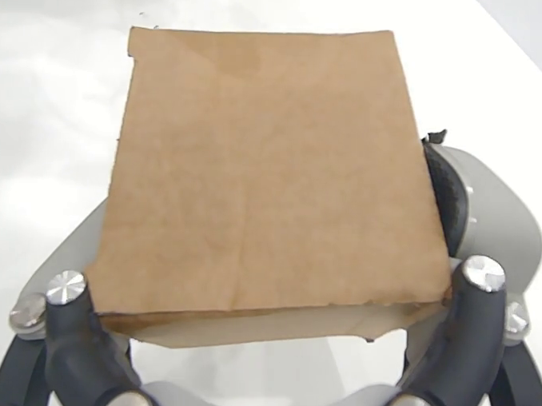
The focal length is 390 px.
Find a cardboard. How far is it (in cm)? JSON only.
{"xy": [272, 201], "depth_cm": 8.8}
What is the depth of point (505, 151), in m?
0.31
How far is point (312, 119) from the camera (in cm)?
9.8
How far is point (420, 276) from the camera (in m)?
0.08
